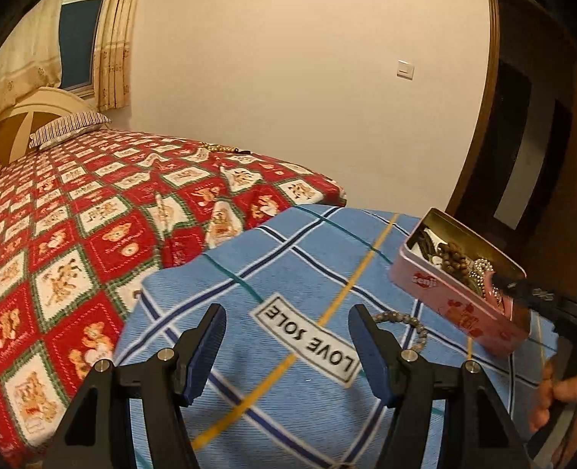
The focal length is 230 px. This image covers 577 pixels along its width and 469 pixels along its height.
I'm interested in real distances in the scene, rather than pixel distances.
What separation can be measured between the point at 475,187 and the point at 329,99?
1408 mm

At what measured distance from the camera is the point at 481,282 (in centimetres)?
23.2

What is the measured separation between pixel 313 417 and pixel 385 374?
3.67 inches

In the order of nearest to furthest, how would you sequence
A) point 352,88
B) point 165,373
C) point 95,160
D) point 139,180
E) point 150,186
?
1. point 165,373
2. point 150,186
3. point 139,180
4. point 95,160
5. point 352,88

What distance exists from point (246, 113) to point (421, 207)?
4.234ft

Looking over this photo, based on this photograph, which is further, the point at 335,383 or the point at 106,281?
the point at 106,281

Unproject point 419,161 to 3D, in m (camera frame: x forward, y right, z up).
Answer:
(1.105, 0.717, 0.411)

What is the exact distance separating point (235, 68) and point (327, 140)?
0.849 meters

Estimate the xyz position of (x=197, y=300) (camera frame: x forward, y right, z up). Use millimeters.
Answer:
(168, -71, -51)

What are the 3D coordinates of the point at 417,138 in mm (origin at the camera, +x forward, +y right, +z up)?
(1050, 693, 528)

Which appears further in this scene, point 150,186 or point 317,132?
point 317,132

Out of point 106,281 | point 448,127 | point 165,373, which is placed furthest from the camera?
point 448,127

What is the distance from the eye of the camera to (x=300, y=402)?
0.129m

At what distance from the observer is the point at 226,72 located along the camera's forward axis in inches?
53.47

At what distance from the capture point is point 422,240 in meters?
0.289

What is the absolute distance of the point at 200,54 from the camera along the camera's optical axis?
4.431 feet

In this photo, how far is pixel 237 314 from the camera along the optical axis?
0.565 feet

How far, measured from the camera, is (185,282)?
0.585 ft

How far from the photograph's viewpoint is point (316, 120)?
4.209 ft

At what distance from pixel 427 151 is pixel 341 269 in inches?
46.26

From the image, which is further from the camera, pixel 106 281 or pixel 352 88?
pixel 352 88

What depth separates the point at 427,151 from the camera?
1.052 m

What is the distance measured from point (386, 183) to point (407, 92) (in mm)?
557
